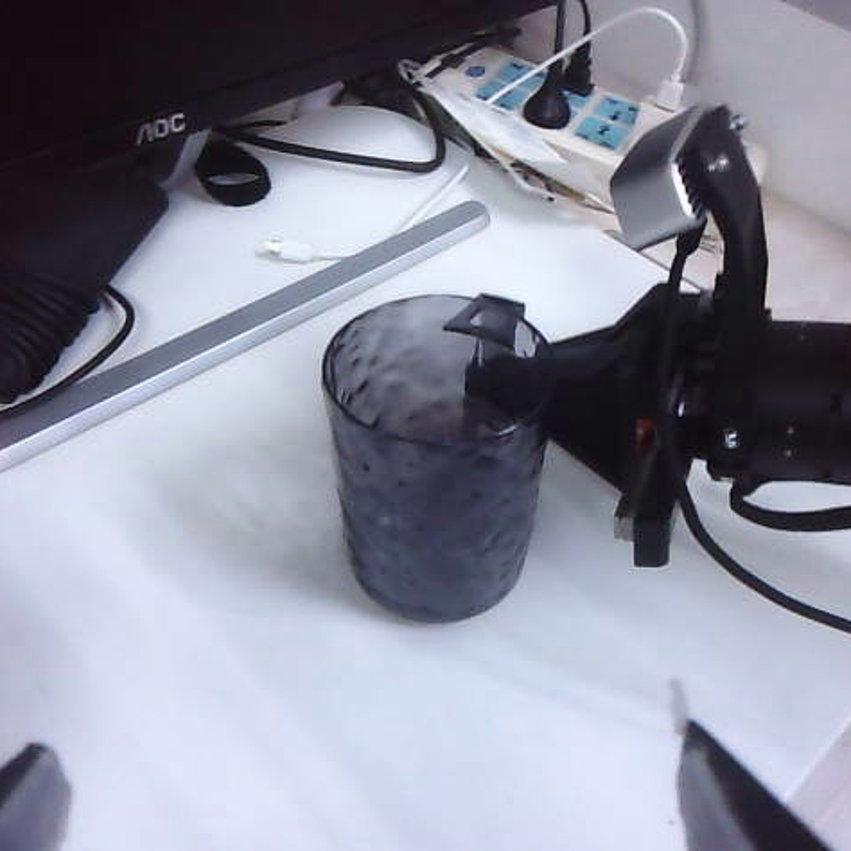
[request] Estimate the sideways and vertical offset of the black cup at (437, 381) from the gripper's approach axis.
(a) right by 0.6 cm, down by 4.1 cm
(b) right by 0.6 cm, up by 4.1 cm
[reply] (a) right by 0.6 cm, down by 4.1 cm
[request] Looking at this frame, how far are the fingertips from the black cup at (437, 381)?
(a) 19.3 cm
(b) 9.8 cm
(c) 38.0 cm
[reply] (a) 19.3 cm
